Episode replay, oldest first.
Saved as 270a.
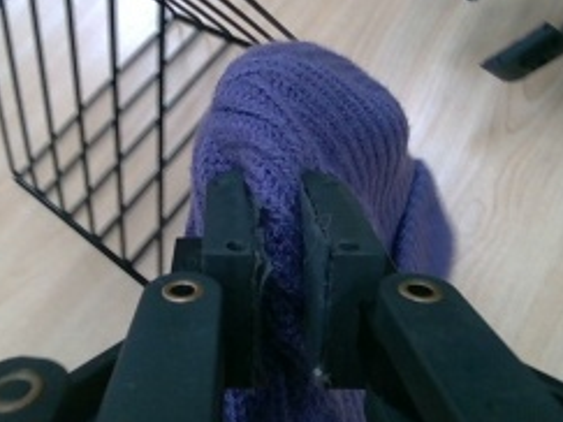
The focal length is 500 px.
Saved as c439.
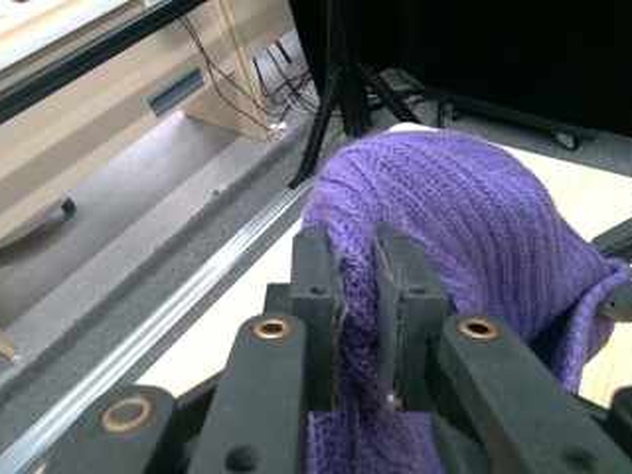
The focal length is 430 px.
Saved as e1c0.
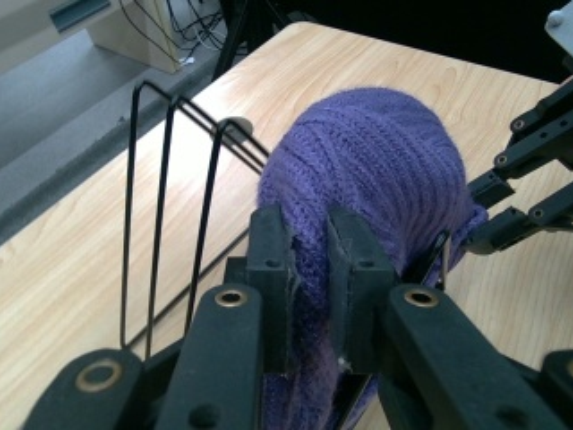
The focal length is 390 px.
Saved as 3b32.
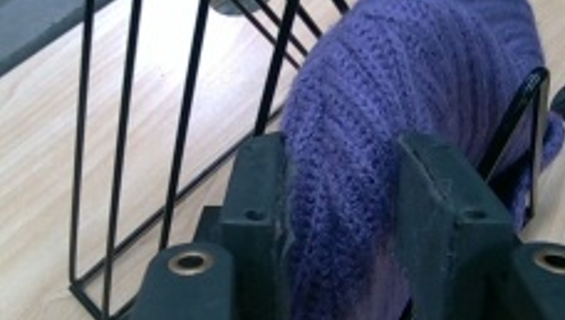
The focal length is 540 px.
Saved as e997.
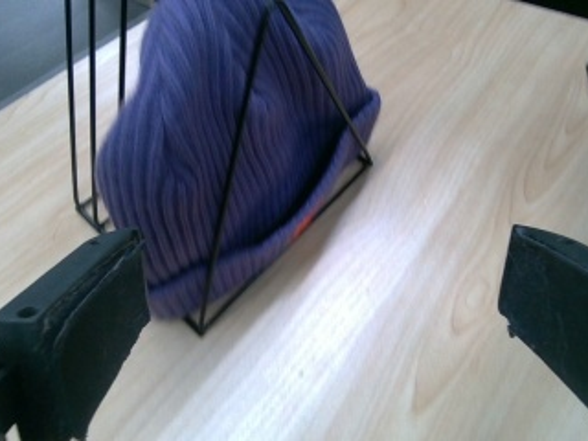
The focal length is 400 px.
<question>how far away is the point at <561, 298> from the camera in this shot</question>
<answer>3.1 in</answer>
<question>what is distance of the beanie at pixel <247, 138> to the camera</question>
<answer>7.9 in</answer>
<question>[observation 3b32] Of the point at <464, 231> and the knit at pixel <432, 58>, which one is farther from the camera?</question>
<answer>the knit at pixel <432, 58></answer>
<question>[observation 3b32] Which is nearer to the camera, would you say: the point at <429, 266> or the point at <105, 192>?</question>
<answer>the point at <429, 266></answer>
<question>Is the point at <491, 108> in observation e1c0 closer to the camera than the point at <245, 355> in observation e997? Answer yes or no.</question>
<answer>no</answer>
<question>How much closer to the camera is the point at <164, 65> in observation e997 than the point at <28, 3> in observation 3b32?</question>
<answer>49.6 in</answer>
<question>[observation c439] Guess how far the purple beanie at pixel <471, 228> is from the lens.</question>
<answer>5.2 in</answer>
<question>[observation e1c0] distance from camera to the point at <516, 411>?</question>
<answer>1.9 in</answer>
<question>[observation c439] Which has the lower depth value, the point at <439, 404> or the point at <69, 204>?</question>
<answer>the point at <439, 404></answer>
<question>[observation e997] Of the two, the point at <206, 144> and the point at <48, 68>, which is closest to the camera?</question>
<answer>the point at <206, 144></answer>
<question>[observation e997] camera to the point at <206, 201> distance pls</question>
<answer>7.7 in</answer>
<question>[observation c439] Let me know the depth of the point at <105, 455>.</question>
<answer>1.9 in</answer>
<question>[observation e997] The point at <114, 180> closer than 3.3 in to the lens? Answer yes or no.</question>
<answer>no</answer>
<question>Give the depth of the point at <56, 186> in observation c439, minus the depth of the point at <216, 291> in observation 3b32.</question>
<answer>44.0 in</answer>
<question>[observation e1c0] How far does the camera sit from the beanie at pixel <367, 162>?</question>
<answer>4.8 in</answer>
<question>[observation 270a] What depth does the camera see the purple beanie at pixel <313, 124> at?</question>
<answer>4.8 in</answer>
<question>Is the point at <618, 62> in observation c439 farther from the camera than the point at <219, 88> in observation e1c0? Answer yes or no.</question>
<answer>yes</answer>
